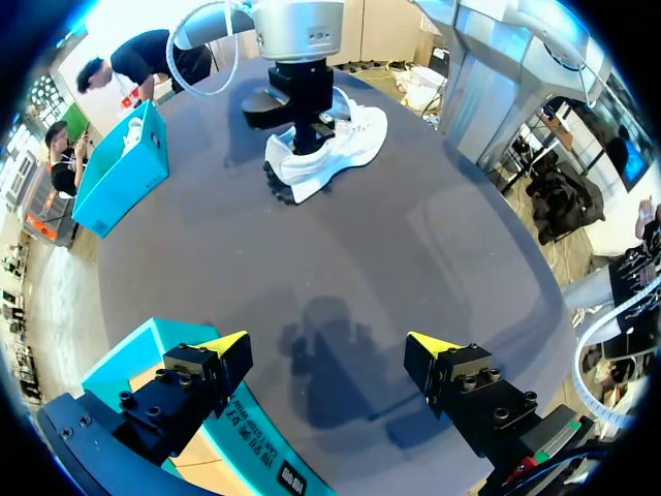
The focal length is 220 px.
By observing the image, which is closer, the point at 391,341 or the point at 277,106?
the point at 277,106

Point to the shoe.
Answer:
[346,140]

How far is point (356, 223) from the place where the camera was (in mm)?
360

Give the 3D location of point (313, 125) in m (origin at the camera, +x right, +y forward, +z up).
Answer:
(-0.020, 0.251, 0.166)

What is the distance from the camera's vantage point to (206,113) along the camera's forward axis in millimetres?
521

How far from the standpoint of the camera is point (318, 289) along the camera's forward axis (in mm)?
324

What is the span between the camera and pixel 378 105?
485mm

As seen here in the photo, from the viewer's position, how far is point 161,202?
399 mm

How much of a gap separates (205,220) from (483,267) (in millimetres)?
534

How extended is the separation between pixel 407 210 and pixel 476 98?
0.564 meters

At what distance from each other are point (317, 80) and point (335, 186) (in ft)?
0.685

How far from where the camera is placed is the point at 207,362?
63 mm

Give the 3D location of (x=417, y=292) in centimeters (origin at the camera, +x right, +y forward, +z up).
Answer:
(13.9, 31.7, -6.2)

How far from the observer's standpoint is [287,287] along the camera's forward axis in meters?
0.326

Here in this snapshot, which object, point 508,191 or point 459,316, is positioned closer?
point 459,316

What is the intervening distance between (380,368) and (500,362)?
0.774 feet

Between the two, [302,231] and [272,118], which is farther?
[302,231]

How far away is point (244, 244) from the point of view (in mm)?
353
